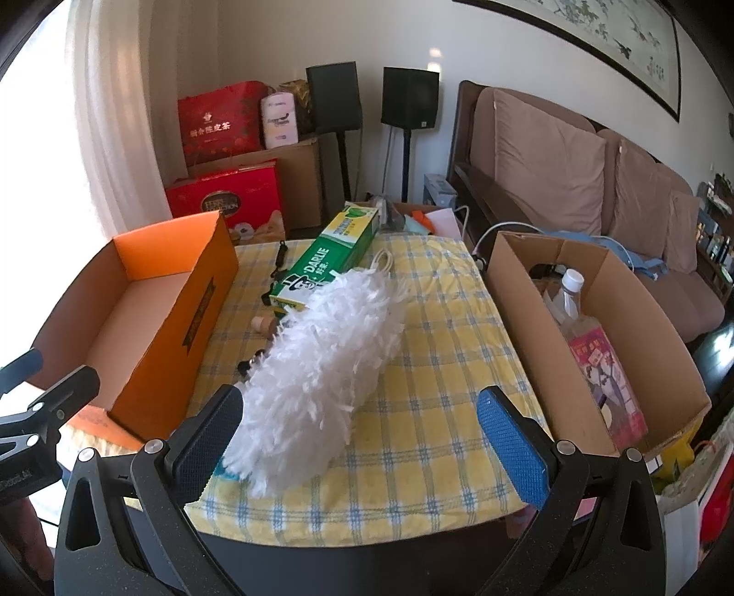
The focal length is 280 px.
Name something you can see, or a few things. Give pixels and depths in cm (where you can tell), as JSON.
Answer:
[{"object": "yellow checked tablecloth-covered table", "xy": [440, 366], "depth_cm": 26.7}, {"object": "clear plastic bottle", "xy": [566, 293]}, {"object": "brown cardboard box", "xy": [518, 312], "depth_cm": 29.6}, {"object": "white fluffy duster", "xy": [330, 361], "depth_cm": 17.1}]

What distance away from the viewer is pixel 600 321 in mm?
370

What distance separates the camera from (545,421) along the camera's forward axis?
0.208 meters

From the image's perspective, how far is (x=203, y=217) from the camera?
0.331 meters

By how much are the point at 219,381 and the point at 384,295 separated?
188mm

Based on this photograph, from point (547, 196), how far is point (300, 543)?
1.045 metres

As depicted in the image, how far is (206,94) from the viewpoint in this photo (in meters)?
0.503

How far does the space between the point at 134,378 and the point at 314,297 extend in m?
0.167

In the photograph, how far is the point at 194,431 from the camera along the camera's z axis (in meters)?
0.070

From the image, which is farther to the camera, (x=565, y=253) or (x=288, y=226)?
(x=288, y=226)

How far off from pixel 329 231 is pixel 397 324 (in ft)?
0.671

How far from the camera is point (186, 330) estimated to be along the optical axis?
232mm

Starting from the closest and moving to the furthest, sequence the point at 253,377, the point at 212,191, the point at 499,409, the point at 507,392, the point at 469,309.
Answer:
the point at 499,409 < the point at 253,377 < the point at 507,392 < the point at 469,309 < the point at 212,191

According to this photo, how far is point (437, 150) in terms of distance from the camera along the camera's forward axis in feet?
3.304

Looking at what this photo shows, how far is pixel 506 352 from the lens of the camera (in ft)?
0.897

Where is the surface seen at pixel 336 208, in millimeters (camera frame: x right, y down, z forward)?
(-85, -363, 1025)

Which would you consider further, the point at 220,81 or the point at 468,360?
the point at 220,81

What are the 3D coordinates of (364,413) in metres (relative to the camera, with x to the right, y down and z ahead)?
(0.005, 0.095, 0.232)
